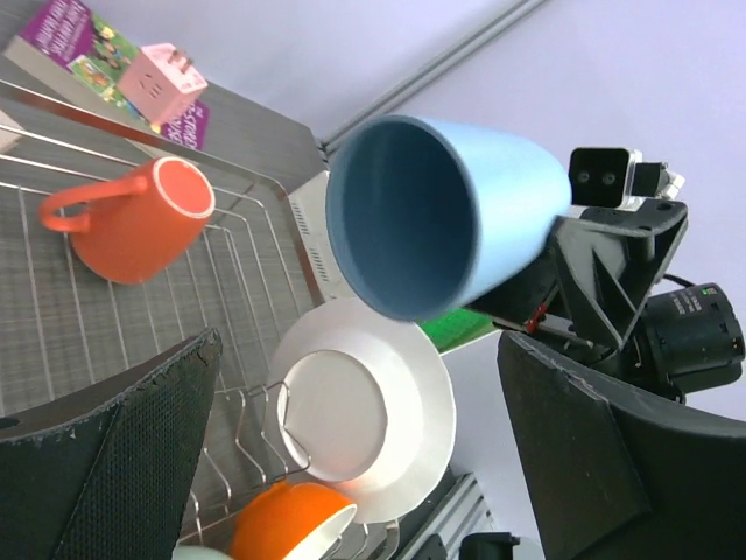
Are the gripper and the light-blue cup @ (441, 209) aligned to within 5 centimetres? yep
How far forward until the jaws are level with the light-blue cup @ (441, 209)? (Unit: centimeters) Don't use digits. eight centimetres
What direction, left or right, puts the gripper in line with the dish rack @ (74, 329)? left
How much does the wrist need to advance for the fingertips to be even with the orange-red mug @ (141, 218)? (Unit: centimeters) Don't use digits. eighteen centimetres
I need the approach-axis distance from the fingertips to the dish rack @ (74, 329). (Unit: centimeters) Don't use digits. thirteen centimetres
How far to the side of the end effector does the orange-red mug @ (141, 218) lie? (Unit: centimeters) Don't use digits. left seventeen centimetres
